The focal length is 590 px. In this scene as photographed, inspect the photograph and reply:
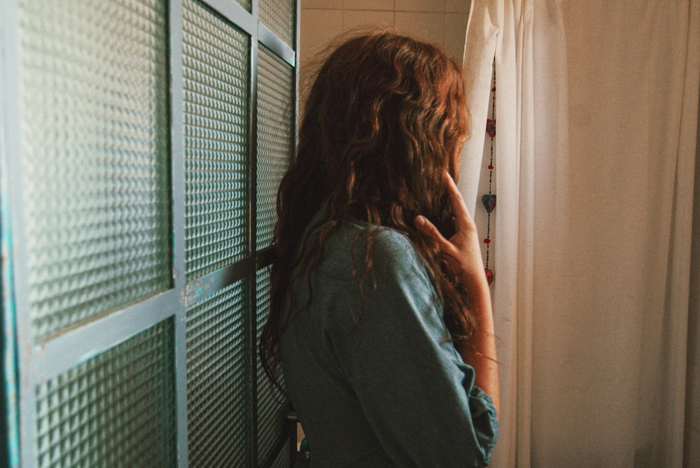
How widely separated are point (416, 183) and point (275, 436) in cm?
62

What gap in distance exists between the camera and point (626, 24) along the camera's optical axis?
1943 millimetres

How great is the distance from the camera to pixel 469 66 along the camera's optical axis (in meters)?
1.91

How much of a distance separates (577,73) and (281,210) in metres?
1.41

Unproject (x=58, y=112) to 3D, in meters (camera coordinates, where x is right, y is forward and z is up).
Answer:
(-0.23, 0.47, 0.10)

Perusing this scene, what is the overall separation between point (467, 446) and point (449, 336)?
144 mm

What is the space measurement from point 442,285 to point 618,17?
153 centimetres

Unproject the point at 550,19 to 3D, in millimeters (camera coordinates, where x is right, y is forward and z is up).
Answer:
(665, 1949, 713)

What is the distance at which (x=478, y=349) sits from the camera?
0.96 m

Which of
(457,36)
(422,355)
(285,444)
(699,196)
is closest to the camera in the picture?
(422,355)

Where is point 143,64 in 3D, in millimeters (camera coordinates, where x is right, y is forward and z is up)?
(-211, 602, 173)

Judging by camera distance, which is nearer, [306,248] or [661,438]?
[306,248]

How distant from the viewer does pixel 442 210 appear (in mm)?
1015

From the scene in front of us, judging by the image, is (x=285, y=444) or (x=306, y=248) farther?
(x=285, y=444)

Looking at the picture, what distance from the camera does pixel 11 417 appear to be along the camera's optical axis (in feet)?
1.32

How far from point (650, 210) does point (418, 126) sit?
148 cm

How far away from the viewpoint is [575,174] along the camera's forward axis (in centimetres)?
201

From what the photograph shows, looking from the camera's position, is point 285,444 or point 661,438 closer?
point 285,444

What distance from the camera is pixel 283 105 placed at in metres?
1.16

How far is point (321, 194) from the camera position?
0.97m

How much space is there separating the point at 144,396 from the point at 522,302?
5.19 ft

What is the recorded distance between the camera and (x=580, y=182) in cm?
202

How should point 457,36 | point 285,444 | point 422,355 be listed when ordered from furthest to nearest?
point 457,36, point 285,444, point 422,355
